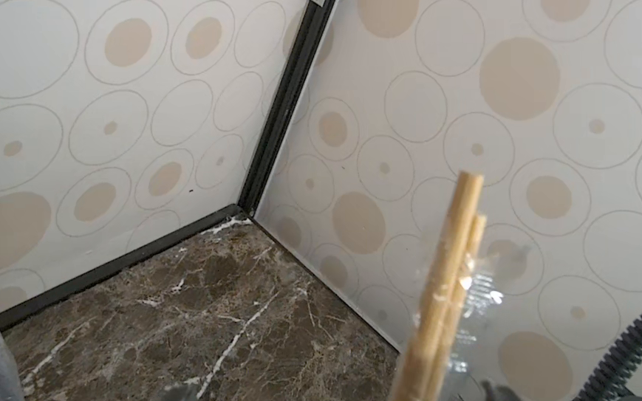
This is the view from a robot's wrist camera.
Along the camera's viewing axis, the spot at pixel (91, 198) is 66.8 centimeters out.
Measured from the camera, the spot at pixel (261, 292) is 80.2 centimeters away.
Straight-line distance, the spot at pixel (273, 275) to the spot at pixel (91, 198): 30.4 centimeters.
